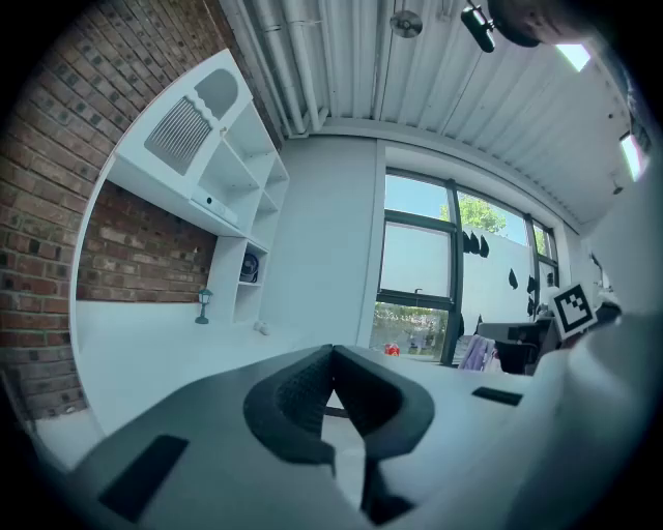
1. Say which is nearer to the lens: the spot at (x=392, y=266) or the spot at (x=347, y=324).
The spot at (x=347, y=324)
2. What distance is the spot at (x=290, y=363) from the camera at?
0.08 meters
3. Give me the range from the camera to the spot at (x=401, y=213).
1.53 meters
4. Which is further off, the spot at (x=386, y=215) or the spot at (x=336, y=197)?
The spot at (x=386, y=215)
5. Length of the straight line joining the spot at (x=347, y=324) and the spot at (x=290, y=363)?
1.13 meters
